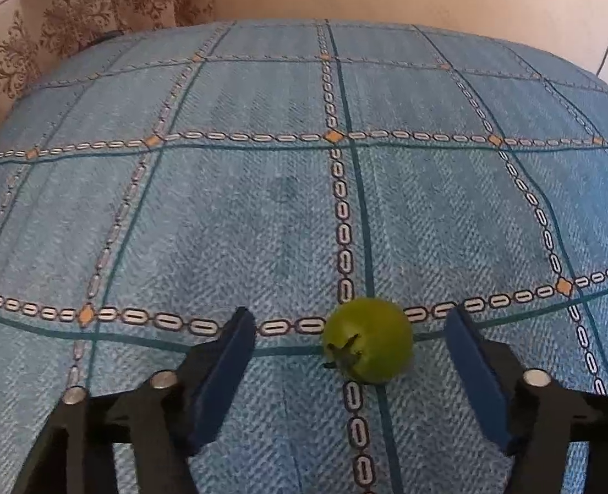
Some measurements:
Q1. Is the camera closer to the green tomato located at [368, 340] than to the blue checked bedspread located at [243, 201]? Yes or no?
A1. Yes.

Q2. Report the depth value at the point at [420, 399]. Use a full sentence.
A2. The distance between the lens and the point at [420, 399] is 12.4 cm.

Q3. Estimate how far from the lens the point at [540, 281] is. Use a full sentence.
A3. The distance from the camera to the point at [540, 281] is 15.2 cm.

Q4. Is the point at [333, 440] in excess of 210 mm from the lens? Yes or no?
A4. No.

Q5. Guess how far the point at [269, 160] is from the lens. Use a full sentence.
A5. The z-distance from the camera to the point at [269, 160] is 20.3 cm.

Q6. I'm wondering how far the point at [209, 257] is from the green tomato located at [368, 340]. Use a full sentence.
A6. Measured in 3D, the distance from the green tomato located at [368, 340] to the point at [209, 257] is 8.8 cm.

